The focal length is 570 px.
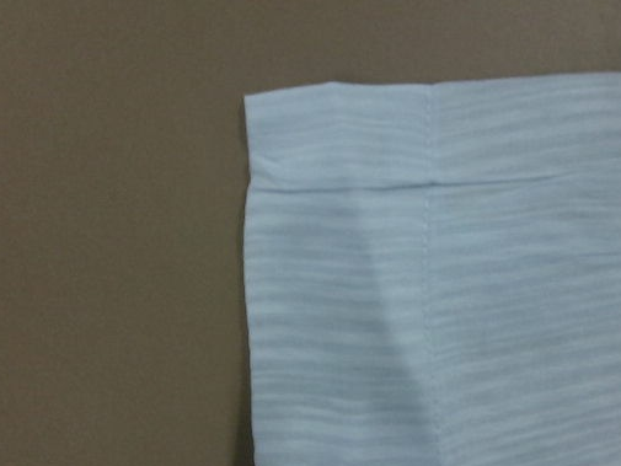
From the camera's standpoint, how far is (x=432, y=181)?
152mm

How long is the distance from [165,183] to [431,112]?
0.07m

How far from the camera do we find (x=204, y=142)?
0.15 m

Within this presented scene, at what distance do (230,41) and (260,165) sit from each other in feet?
0.11

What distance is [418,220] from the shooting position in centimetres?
15.1

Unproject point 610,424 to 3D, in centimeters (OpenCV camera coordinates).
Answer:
(8.3, 5.3, 15.4)

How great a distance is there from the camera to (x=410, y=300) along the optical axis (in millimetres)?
149

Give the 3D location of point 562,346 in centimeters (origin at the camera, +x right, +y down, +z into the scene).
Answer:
(6.9, 3.1, 15.4)

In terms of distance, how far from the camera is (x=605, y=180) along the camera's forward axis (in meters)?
0.16

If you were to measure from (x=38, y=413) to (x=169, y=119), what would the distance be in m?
0.08

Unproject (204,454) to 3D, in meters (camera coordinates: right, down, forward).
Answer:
(-0.027, 0.056, 0.144)

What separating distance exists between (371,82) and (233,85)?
36mm

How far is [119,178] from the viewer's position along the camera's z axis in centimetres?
14.4

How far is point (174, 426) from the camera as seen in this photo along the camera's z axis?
0.469 ft

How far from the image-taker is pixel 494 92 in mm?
156

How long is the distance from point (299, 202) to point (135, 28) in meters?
0.06

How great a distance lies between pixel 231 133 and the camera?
0.15m
